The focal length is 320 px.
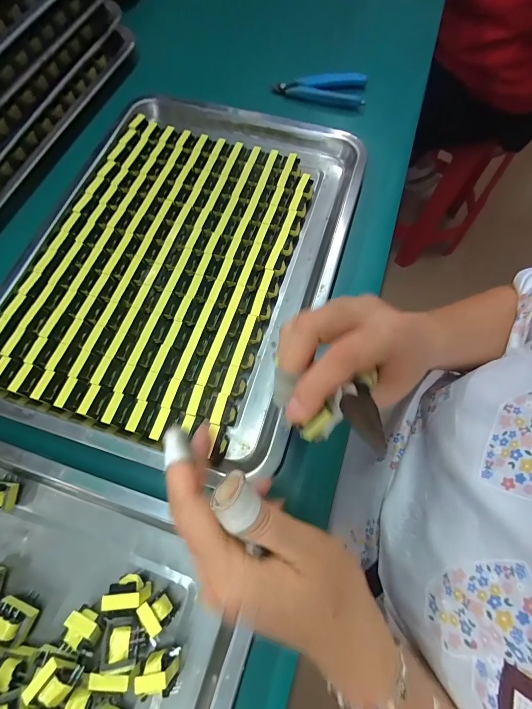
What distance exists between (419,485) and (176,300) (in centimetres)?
26.3

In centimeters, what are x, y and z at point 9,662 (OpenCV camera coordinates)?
(-16.0, 19.2, 20.1)

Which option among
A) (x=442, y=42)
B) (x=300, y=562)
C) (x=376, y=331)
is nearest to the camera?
(x=300, y=562)

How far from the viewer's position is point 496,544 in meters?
0.19

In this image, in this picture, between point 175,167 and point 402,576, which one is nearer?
point 402,576

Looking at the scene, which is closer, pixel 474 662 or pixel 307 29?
pixel 474 662

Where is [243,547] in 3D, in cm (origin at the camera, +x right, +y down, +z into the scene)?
(-1.0, 8.9, 14.7)

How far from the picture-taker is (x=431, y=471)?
0.25 metres

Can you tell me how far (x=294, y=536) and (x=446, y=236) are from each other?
133.4 cm

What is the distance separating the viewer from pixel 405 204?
1142 mm

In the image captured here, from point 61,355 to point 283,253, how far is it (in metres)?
0.21

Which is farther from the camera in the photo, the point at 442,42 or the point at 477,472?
the point at 442,42

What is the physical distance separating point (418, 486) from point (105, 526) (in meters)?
0.25

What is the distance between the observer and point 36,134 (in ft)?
1.25

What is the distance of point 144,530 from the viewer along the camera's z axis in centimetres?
24.1

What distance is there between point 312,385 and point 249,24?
1069 millimetres

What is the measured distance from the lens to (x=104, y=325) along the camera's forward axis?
0.915 ft

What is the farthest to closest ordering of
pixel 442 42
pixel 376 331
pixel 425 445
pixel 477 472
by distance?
pixel 442 42
pixel 425 445
pixel 477 472
pixel 376 331

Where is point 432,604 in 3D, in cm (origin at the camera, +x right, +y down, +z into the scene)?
(10.9, 16.3, 20.6)

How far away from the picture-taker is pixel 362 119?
0.40 m

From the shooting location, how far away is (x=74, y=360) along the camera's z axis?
27.0 centimetres

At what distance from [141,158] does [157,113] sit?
3.62 inches

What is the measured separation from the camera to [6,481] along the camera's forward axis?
247 mm
